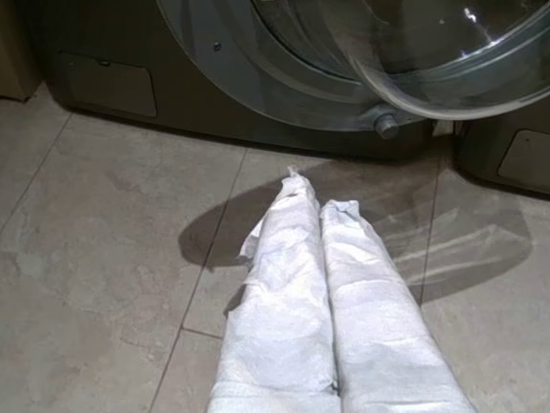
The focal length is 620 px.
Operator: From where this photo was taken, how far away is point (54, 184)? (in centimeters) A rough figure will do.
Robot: 114
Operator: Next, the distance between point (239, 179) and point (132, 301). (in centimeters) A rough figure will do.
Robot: 31
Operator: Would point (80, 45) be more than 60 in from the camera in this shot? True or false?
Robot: false
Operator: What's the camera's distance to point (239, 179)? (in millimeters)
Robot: 1151
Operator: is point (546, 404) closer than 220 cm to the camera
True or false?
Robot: true
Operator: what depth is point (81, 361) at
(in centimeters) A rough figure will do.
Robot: 93
